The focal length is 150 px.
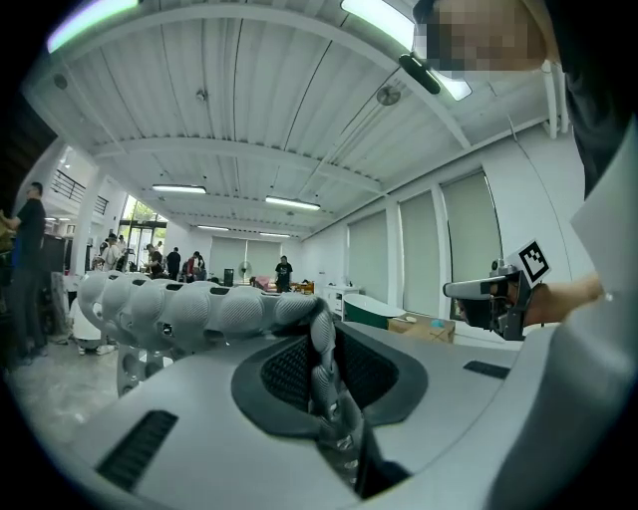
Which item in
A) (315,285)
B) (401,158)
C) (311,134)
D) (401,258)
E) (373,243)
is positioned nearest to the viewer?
(311,134)

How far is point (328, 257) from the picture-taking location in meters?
4.645

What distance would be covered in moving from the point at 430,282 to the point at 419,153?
199.5 centimetres

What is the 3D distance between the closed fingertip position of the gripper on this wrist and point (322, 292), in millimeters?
4027

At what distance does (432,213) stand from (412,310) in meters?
1.674

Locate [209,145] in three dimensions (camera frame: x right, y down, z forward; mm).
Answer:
(-1433, -1363, 1406)

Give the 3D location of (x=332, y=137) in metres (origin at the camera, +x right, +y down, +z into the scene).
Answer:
(0.135, -1.478, 1.657)

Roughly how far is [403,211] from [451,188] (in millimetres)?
964

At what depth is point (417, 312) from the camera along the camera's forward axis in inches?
86.22

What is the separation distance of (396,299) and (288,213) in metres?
3.002

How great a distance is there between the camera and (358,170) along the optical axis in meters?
2.360

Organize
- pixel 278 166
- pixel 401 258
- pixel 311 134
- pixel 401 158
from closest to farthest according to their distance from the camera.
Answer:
pixel 311 134, pixel 401 158, pixel 278 166, pixel 401 258

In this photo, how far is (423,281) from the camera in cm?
217.4

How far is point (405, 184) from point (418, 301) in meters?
2.112

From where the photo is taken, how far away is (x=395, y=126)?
1382 millimetres

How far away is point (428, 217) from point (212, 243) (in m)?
5.710

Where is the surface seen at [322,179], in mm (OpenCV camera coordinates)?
(10, -1354, 2633)

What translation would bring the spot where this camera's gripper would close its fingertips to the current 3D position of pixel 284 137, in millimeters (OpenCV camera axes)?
(-493, -1540, 1529)

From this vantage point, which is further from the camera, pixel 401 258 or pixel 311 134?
pixel 401 258

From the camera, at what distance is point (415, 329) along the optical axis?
3.885 ft

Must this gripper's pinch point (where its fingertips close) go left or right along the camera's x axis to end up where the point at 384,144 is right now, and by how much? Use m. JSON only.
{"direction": "right", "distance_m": 0.851}

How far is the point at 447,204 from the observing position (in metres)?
1.870

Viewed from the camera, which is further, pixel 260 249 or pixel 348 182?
pixel 260 249

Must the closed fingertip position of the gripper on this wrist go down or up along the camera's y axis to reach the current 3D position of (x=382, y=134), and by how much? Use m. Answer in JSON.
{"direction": "up", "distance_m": 1.560}

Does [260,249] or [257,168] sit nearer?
[257,168]

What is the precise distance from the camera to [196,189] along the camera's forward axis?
212.3 cm

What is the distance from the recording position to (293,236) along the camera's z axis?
16.042 ft
